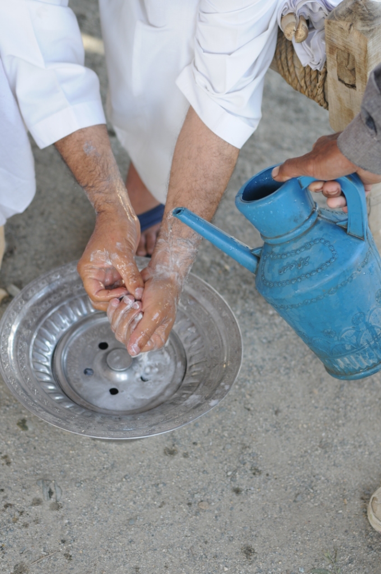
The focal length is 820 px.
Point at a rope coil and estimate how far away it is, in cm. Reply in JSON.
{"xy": [300, 72], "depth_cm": 135.8}
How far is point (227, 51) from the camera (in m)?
1.30
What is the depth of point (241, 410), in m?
1.45
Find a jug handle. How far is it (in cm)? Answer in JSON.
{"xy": [352, 202], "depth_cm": 111.6}
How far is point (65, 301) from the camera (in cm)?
144.0
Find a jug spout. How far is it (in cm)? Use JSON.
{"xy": [219, 238], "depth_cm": 117.6}
